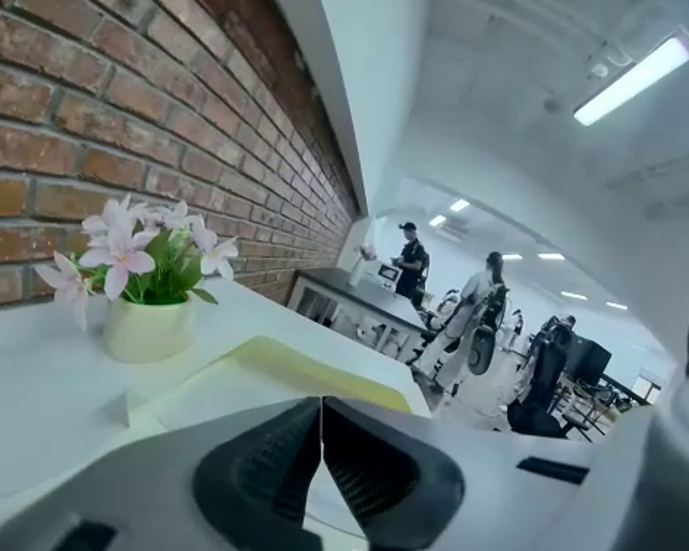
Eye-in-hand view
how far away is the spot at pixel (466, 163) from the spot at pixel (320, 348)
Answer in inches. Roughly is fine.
117 inches

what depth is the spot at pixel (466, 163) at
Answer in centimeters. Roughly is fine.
247 centimeters

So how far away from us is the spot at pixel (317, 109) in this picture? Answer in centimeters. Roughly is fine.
76 centimeters

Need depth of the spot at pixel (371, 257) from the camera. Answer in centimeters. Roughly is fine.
158 centimeters

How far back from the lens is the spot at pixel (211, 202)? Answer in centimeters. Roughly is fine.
48 centimeters

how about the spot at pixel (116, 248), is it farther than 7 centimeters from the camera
yes

